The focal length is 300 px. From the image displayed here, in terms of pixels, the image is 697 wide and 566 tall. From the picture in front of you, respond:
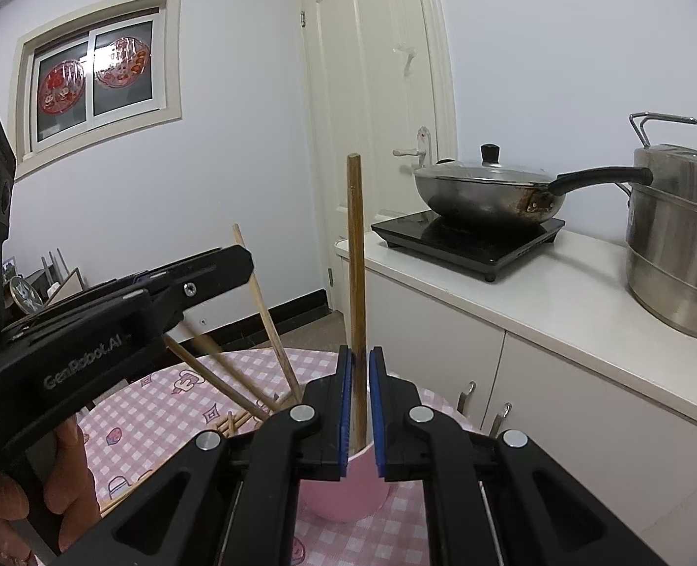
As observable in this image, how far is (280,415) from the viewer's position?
77mm

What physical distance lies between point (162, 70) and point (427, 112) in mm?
1343

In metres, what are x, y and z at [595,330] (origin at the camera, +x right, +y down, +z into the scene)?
(0.295, 0.058, 0.272)

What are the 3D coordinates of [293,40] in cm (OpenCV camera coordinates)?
(-32.0, -134.6, 127.4)

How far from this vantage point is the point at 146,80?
3.390ft

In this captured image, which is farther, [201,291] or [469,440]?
[201,291]

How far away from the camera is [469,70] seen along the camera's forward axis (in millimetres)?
672

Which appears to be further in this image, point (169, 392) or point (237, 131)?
point (237, 131)

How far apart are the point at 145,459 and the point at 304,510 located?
0.198 m

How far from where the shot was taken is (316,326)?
1755 mm

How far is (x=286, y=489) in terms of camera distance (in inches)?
2.11

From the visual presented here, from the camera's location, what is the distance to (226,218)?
1464 millimetres

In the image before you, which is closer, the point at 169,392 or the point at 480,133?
the point at 169,392

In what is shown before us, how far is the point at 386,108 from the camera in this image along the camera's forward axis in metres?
1.004

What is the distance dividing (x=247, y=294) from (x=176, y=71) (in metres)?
1.293

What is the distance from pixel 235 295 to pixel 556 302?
157.4 cm

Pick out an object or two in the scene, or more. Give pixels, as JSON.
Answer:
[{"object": "upright chopstick", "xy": [357, 274]}]

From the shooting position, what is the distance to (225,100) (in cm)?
124.6
